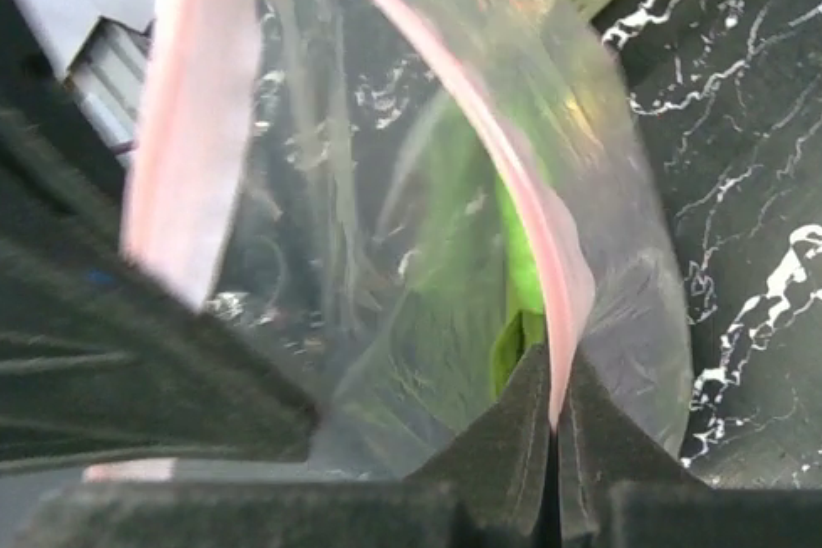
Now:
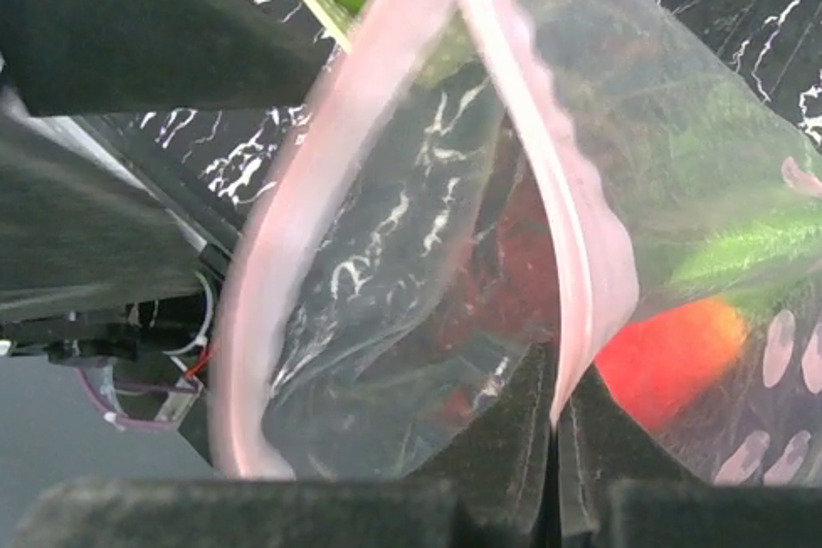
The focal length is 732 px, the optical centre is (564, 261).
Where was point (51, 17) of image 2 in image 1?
hidden
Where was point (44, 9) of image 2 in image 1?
hidden
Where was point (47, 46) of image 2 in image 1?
hidden
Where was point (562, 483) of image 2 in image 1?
on the gripper
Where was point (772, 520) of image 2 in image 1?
on the gripper
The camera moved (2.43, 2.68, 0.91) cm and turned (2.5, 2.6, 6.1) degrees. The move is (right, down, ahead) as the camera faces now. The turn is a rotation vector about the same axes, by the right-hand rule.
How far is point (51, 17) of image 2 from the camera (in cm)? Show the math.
In image 1: hidden, so can't triangulate
Estimated depth ≈ 16.5 cm
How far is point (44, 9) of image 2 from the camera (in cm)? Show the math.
In image 1: hidden, so can't triangulate
Estimated depth ≈ 16.3 cm
